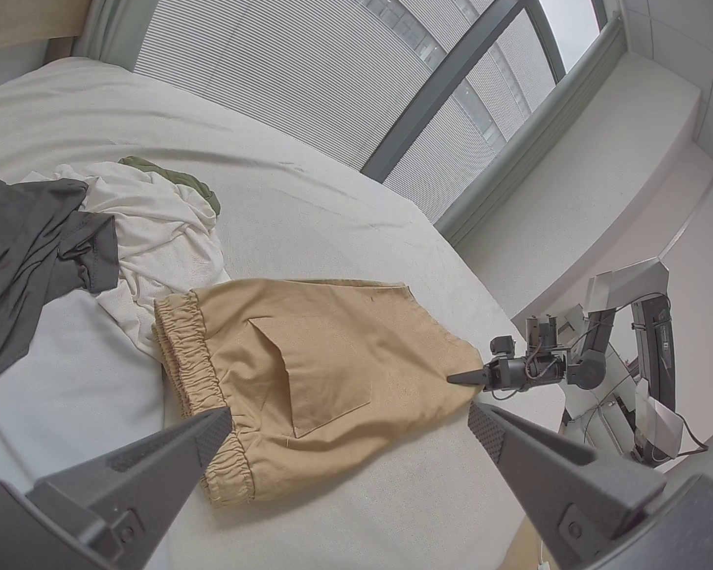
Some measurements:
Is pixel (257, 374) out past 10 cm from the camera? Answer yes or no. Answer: Yes
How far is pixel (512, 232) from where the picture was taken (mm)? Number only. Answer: 1789
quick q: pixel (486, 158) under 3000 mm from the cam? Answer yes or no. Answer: Yes
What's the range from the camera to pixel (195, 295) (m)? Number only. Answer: 0.176
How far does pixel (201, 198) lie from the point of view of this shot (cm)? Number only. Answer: 29.0
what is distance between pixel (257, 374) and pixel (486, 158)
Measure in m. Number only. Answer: 1.985
